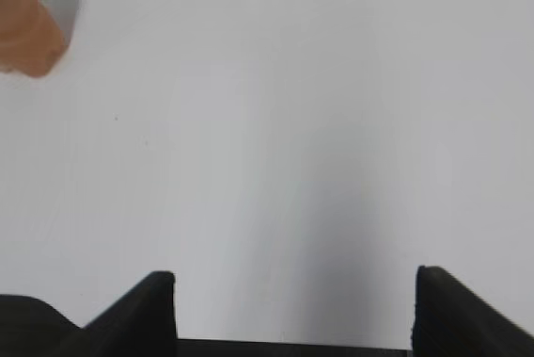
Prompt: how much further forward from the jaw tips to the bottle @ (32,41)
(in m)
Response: 0.279 m ahead.

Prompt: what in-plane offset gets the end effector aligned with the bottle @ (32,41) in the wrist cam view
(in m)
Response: You'd go 0.196 m left and 0.043 m up.

